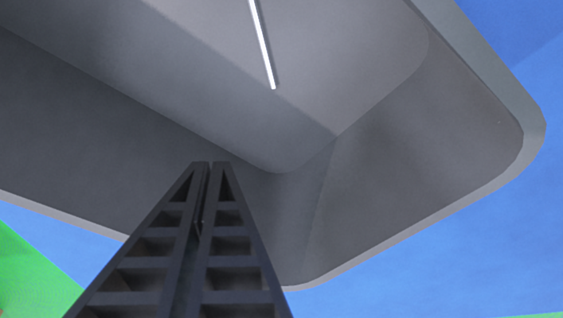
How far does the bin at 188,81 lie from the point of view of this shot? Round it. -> Approximately 18 cm
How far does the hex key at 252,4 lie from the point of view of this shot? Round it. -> Approximately 15 cm
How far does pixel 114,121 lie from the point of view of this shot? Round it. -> Approximately 16 cm
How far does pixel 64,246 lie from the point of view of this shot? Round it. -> Approximately 28 cm
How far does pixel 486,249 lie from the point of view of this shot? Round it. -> Approximately 31 cm
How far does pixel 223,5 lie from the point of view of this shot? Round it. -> Approximately 15 cm
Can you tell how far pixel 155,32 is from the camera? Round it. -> Approximately 16 cm
